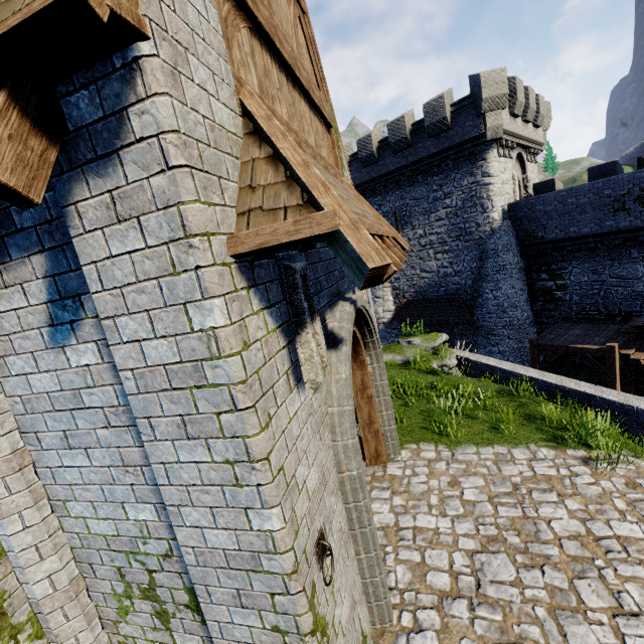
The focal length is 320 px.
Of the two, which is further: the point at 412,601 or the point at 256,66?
the point at 412,601

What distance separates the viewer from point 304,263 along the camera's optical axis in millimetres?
3285

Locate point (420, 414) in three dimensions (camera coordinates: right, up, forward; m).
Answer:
(2.68, -2.51, 8.79)

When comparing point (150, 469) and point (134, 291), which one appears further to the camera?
point (150, 469)

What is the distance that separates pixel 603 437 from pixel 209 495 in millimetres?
8094

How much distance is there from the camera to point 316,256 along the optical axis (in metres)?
4.15

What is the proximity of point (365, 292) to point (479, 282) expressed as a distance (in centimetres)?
1633

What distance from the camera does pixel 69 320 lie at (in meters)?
2.56

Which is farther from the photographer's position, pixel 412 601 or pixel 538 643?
pixel 412 601

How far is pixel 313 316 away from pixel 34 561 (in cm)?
360

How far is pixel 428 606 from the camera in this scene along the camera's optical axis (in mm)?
4191

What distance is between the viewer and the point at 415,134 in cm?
2008

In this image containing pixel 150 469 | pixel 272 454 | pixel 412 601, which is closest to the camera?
pixel 272 454

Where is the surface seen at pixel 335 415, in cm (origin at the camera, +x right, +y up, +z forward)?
(15, -105, 365)

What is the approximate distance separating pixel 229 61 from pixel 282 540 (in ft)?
11.9

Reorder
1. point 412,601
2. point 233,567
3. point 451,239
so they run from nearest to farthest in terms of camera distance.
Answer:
1. point 233,567
2. point 412,601
3. point 451,239

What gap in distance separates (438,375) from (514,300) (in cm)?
1114

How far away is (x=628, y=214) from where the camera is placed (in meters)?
15.3

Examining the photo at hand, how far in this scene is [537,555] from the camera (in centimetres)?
453

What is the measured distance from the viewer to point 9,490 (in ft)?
9.82

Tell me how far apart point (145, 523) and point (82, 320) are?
1.90m

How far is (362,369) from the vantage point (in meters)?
6.69

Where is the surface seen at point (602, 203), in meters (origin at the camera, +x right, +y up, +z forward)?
(13.92, 5.87, 15.99)
